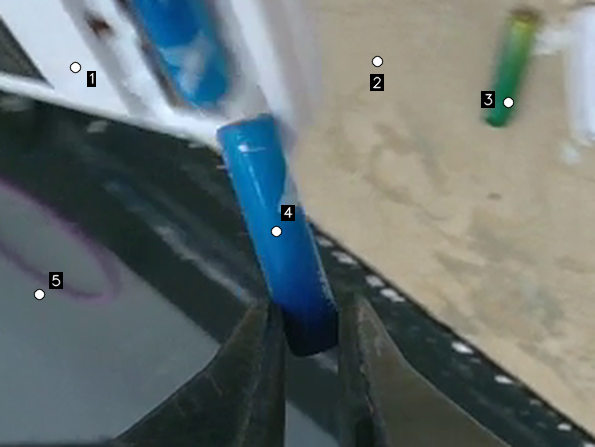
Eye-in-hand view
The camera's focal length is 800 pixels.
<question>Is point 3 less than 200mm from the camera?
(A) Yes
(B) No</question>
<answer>B</answer>
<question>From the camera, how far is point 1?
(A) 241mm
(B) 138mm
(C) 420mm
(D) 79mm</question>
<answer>B</answer>
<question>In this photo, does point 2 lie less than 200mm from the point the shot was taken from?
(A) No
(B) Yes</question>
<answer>A</answer>
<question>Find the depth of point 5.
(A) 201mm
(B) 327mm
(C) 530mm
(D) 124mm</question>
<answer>C</answer>
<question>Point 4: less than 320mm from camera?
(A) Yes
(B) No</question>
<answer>A</answer>
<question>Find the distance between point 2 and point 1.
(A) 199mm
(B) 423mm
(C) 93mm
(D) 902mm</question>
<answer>A</answer>
